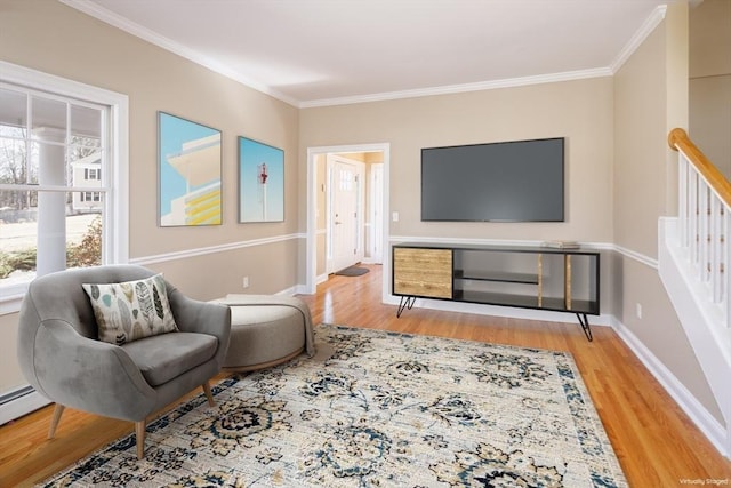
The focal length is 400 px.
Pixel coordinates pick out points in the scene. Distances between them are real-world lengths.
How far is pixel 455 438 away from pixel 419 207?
10.2ft

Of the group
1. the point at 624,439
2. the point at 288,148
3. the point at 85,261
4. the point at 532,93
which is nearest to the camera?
the point at 624,439

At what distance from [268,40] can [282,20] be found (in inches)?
16.4

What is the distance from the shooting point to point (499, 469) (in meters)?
1.81

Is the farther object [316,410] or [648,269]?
[648,269]

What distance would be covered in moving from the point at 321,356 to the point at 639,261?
8.89 ft

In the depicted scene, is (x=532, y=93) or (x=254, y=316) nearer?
(x=254, y=316)

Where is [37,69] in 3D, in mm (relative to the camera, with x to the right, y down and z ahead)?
(-2007, -1068, 2420)

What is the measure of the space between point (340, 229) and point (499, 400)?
5.39 metres

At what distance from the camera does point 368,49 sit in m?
3.56

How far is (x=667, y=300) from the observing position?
2697 millimetres

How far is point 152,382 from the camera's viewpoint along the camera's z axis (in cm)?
192

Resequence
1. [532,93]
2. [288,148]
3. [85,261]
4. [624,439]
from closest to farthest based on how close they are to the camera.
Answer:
1. [624,439]
2. [85,261]
3. [532,93]
4. [288,148]

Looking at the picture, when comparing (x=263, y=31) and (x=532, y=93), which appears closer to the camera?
(x=263, y=31)

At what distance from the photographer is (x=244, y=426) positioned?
215cm

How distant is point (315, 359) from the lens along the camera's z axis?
3.10 meters

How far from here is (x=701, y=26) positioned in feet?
9.99

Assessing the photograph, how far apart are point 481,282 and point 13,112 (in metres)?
4.24

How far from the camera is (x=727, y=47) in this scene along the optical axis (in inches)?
118

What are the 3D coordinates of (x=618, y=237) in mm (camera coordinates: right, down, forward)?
(2466, -67, 3859)

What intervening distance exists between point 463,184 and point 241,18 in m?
2.78

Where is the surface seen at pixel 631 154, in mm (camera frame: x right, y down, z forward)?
(2320, -778, 3459)

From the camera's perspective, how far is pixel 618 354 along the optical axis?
328 centimetres
